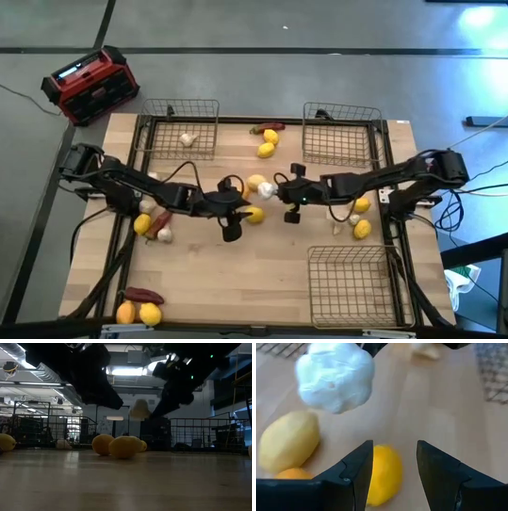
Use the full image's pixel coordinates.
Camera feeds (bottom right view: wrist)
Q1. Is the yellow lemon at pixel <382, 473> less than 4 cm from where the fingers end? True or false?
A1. false

